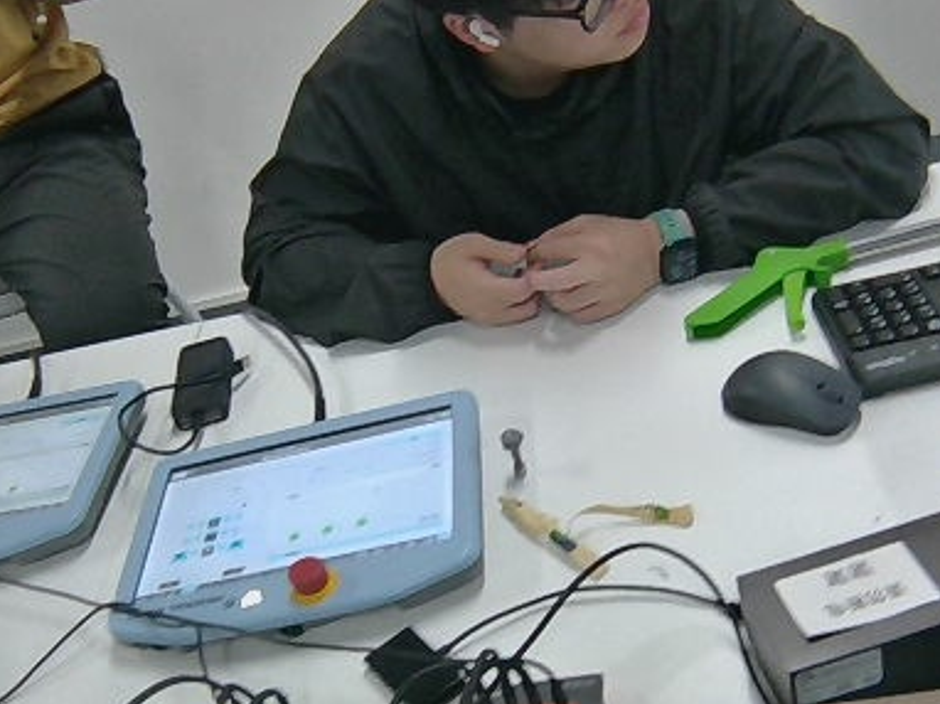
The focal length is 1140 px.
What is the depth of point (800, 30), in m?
1.04
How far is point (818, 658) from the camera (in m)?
0.63
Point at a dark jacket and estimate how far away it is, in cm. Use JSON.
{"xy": [749, 119], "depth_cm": 106.5}
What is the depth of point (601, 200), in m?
1.15
